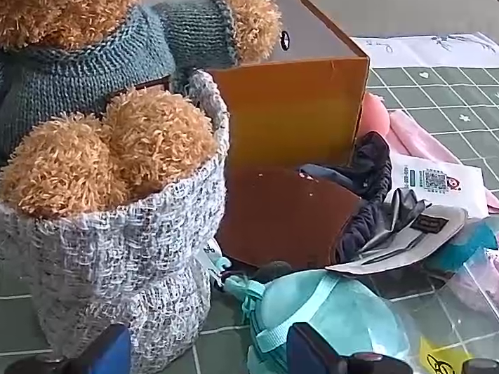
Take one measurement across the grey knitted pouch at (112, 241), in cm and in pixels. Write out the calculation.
Physical span ≈ 10.5 cm
Edge pixels: (13, 271), (224, 209)
Apparent span = √((224 - 13)² + (271 - 209)²) = 220 px
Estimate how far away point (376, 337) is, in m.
0.302
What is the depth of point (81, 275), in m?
0.217
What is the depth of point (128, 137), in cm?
20.5
